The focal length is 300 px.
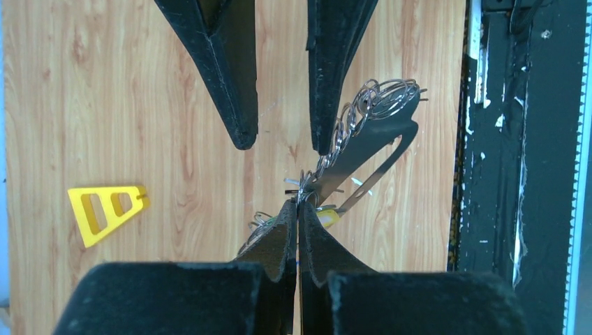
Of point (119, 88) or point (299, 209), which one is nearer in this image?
point (299, 209)

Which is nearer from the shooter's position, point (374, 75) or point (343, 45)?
point (343, 45)

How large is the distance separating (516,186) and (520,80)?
0.408ft

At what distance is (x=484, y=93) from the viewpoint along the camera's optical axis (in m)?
0.358

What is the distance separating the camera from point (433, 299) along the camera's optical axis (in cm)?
3.2

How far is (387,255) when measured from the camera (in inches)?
15.43

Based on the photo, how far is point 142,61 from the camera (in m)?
0.446

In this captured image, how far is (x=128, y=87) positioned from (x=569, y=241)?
0.618 m

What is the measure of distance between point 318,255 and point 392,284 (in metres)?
0.051

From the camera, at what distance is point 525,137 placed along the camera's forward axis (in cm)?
34.7

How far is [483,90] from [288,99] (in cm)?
23.9

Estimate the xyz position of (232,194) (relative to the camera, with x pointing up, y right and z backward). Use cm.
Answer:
(-3.4, -9.9, -43.0)

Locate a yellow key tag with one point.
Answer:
(327,217)

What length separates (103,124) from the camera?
1.529 feet

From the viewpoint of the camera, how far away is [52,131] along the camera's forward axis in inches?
19.16

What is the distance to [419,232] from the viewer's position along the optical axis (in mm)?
382

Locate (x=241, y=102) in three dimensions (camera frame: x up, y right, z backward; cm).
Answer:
(2.3, -2.1, -10.3)

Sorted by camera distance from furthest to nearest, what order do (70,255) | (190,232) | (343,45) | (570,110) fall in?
1. (70,255)
2. (190,232)
3. (570,110)
4. (343,45)
